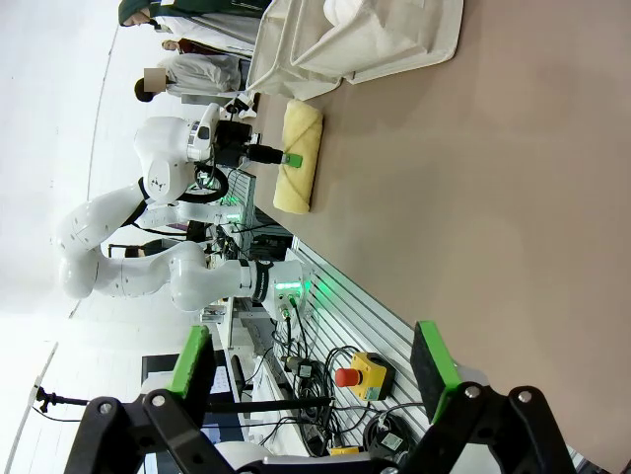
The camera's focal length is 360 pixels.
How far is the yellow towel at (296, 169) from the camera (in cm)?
71.0
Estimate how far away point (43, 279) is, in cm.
445.2
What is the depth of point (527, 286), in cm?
27.2
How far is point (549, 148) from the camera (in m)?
0.255
